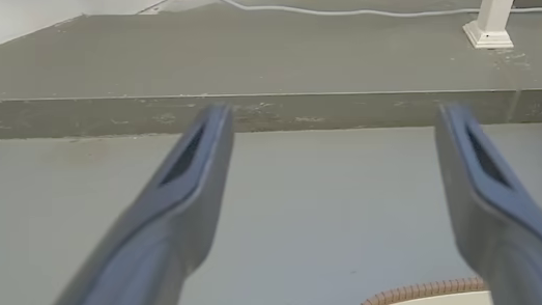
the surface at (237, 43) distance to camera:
0.873 metres
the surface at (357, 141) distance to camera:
0.800 metres
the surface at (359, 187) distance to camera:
0.735 metres
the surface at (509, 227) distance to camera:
0.075 metres
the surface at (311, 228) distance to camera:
0.691 metres
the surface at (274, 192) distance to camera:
0.734 metres
